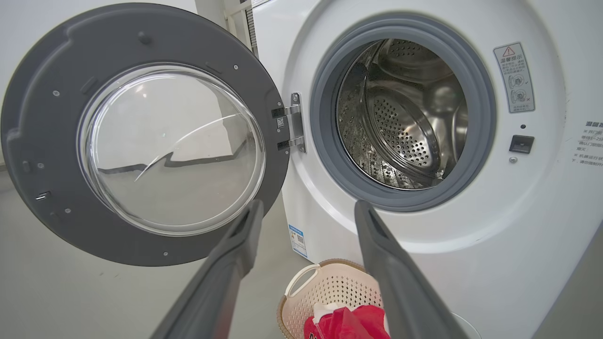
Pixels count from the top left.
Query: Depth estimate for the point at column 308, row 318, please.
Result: approximately 568 mm
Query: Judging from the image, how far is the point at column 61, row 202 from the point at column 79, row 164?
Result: approximately 66 mm
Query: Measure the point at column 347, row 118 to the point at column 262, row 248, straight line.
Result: approximately 560 mm
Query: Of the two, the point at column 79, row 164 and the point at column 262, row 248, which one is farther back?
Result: the point at column 262, row 248
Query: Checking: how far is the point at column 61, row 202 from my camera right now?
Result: approximately 347 mm
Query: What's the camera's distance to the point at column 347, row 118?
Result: approximately 756 mm
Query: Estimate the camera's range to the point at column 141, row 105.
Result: approximately 366 mm
